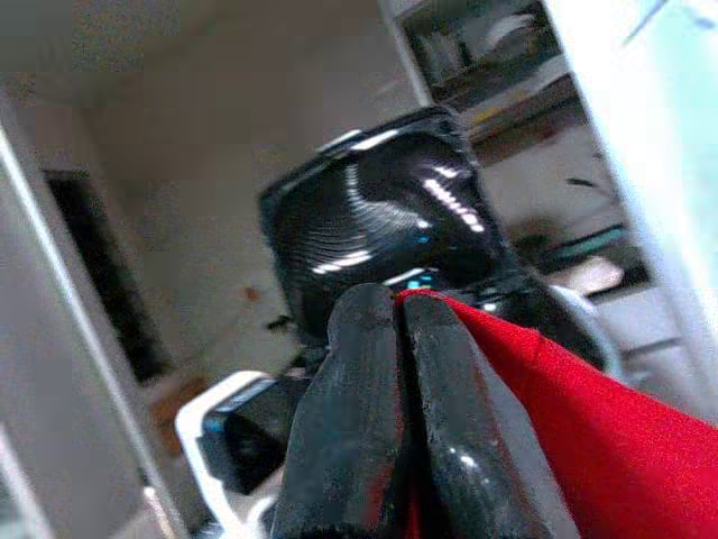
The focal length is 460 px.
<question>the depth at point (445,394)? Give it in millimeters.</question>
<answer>63 mm</answer>
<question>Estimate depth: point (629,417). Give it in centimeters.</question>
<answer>8.5 cm</answer>
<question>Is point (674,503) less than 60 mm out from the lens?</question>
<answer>no</answer>
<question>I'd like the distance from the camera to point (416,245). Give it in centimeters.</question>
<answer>95.8 cm</answer>
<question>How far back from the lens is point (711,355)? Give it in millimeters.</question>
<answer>398 mm</answer>
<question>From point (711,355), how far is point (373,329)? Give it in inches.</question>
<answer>17.8 in</answer>
